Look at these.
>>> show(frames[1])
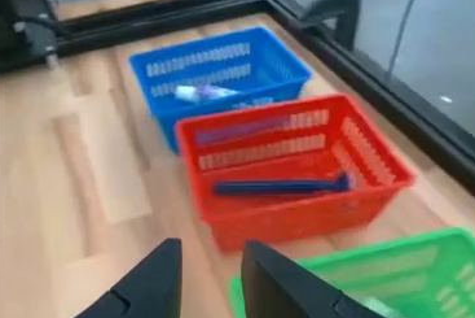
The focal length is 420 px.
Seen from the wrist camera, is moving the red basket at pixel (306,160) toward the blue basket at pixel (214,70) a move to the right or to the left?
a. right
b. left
b.
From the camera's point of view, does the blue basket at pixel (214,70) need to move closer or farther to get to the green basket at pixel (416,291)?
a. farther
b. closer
b.
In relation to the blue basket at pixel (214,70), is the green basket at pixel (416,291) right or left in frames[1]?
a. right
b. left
a.
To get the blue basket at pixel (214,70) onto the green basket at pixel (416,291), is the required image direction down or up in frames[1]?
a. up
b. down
b.
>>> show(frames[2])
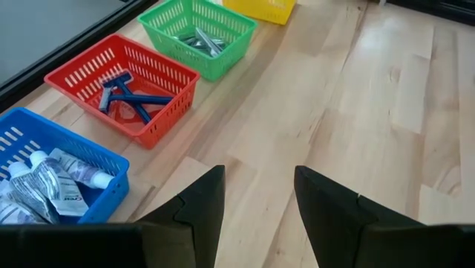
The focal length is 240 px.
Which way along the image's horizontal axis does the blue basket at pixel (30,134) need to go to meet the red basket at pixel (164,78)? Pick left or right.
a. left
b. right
b.
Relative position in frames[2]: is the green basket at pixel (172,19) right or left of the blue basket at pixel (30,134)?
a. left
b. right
b.
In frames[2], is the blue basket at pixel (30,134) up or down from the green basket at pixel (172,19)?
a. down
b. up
a.
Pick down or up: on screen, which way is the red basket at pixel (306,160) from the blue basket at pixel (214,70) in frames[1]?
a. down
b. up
a.
